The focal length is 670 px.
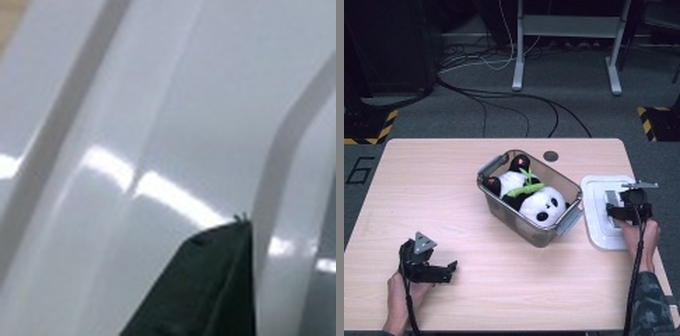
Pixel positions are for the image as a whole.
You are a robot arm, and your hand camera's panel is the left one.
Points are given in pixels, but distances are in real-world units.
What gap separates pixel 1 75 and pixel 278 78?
5.9 centimetres

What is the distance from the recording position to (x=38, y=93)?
15.4cm

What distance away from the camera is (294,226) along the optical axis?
0.129 m

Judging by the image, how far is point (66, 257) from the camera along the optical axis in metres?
0.138

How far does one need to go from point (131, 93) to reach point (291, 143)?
0.037 m

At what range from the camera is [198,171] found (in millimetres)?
140

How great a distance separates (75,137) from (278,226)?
0.159ft

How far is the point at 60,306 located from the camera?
0.438ft

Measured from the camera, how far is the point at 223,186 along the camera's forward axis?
137mm

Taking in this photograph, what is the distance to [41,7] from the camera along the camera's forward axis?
166mm

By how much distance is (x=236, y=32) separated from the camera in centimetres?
15.4

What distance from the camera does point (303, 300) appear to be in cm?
11.0

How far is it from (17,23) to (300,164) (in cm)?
7.8

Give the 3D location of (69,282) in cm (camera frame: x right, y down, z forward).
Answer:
(-1.8, 2.2, 13.5)

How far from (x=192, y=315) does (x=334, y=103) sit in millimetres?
82

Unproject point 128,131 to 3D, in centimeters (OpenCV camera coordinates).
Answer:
(-0.7, -0.8, 14.9)

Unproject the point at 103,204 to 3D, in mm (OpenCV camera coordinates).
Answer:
(-12, 8, 141)

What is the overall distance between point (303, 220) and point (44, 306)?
0.168ft
